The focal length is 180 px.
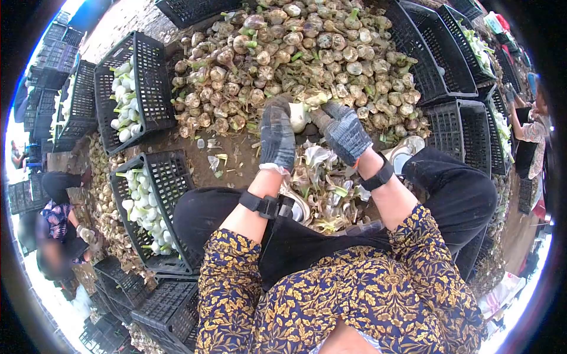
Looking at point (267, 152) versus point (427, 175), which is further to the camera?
point (427, 175)

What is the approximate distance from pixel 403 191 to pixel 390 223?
6.1cm

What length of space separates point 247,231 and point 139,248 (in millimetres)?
682

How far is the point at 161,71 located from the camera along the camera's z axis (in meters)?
0.552

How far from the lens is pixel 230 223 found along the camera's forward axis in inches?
10.79

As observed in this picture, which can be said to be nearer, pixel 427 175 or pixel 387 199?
pixel 387 199

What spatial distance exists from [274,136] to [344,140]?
3.99 inches

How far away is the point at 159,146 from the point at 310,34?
2.510 feet

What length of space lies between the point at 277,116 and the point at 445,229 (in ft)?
1.347

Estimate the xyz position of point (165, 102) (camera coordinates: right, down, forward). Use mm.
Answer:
(-488, -319, 602)

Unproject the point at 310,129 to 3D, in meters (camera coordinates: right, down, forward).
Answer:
(0.049, -0.080, 0.289)

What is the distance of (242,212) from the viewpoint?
0.899 ft

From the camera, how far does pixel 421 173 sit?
390 millimetres

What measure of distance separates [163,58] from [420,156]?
1092mm

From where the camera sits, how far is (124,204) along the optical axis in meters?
0.533

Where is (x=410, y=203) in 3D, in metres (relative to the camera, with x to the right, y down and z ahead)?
(0.207, 0.042, 0.234)

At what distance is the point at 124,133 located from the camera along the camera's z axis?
0.526 m

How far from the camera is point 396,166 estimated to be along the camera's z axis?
20.16 inches

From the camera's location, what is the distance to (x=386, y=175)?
240 millimetres

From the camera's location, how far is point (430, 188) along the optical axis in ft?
1.153
